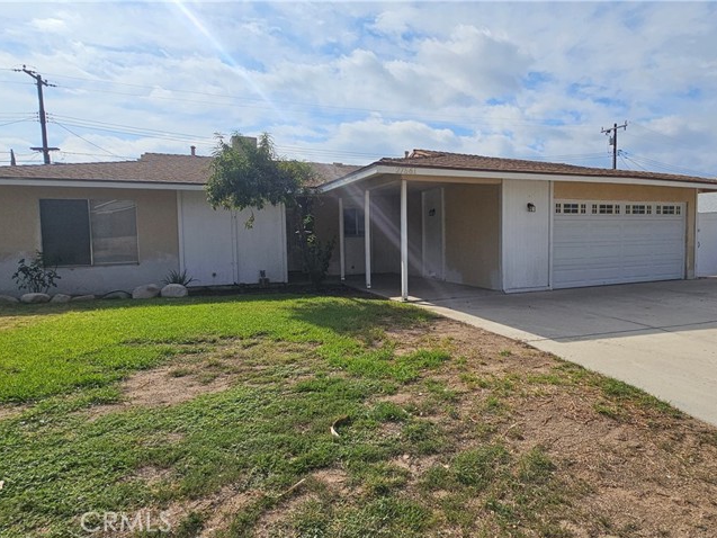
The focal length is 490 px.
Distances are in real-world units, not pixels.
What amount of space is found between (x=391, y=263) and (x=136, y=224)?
24.8 feet

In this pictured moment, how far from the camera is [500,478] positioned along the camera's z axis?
283 cm

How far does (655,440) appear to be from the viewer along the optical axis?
3.27 metres

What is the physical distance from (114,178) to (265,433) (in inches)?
395

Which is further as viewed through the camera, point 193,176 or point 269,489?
point 193,176

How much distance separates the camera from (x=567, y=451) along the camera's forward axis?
315cm

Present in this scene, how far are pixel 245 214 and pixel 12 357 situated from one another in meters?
7.98

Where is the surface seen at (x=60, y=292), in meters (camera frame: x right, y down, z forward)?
(-6.64, 0.52, 12.00)

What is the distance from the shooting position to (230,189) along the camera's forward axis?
10.1m

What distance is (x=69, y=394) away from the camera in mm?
4424

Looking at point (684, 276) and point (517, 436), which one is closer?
point (517, 436)

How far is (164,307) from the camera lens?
30.5 ft

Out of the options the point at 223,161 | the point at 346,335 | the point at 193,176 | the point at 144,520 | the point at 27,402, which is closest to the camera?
the point at 144,520

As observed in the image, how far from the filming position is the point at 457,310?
8.77 meters

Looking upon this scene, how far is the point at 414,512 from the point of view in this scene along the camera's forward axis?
2.52 m

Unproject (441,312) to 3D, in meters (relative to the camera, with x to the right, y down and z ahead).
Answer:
(1.51, 0.77, 8.56)

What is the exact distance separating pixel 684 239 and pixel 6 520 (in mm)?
15447

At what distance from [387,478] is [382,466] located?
14 cm

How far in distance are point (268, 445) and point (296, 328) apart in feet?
12.3

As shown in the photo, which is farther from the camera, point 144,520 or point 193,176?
point 193,176

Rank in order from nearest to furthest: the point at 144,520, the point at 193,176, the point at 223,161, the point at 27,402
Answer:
1. the point at 144,520
2. the point at 27,402
3. the point at 223,161
4. the point at 193,176

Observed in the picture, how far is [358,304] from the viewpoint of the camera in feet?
30.6

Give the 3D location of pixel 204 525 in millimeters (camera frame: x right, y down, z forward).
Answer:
(-742, 1263, 2525)
